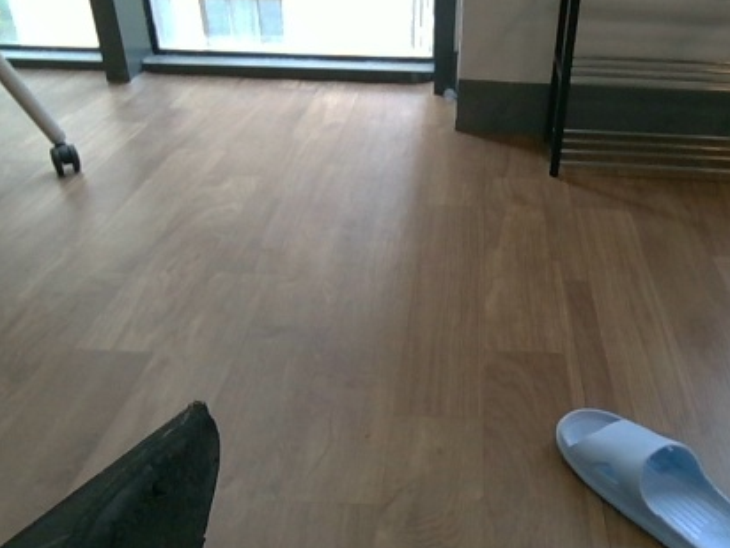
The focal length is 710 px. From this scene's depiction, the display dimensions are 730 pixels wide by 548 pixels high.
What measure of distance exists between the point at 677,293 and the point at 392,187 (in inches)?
21.40

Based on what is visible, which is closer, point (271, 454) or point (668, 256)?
point (271, 454)

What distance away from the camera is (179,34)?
6.857ft

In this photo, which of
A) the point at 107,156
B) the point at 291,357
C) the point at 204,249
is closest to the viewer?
the point at 291,357

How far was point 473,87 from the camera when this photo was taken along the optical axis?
1.433m

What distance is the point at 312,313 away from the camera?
3.175ft

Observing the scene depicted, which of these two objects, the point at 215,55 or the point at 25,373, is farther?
the point at 215,55

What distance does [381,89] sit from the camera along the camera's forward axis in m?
1.759

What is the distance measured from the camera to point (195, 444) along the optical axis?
9.4 centimetres

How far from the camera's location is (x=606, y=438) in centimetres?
68.6

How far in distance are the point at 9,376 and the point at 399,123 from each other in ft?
3.150

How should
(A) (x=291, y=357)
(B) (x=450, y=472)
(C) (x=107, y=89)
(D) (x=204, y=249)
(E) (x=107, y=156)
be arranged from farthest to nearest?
1. (C) (x=107, y=89)
2. (E) (x=107, y=156)
3. (D) (x=204, y=249)
4. (A) (x=291, y=357)
5. (B) (x=450, y=472)

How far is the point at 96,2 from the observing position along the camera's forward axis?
181.3 centimetres

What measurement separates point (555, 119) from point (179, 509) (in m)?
1.349

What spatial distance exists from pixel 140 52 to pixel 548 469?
5.382 feet

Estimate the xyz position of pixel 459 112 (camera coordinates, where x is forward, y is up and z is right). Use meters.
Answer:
(1.466, 0.336, 0.199)

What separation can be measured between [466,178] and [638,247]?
0.365 metres

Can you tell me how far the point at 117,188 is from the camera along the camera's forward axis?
4.373ft

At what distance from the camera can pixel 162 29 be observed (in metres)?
2.059

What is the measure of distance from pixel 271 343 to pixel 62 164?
0.717m

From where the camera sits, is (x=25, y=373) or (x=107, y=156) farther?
(x=107, y=156)

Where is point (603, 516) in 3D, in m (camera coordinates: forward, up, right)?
(0.664, -0.236, 0.231)

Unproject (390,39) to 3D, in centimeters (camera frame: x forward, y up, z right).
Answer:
(199.9, 65.9, 7.5)
